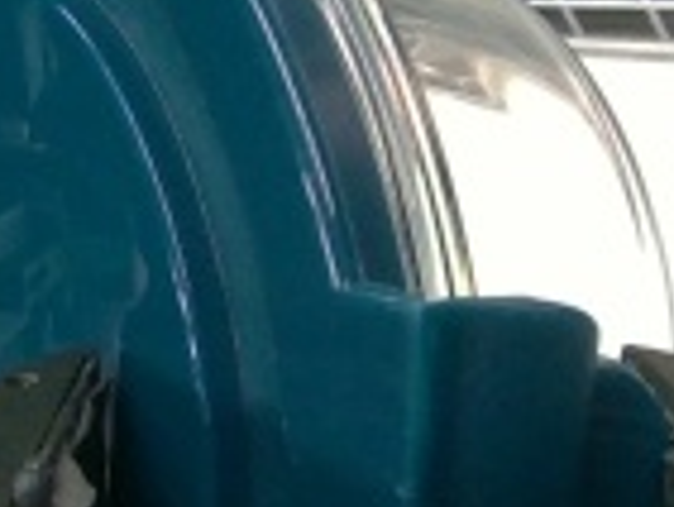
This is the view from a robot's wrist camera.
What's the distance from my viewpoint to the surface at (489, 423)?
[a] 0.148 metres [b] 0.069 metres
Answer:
b
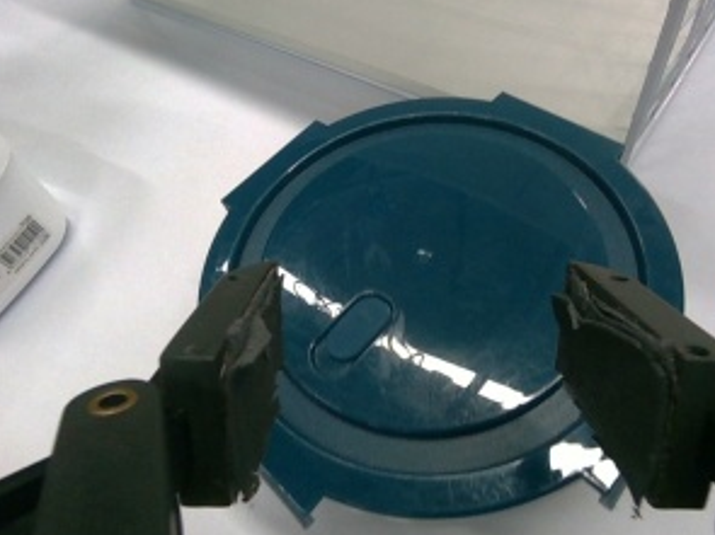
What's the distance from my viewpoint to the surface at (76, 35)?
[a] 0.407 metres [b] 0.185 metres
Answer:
a
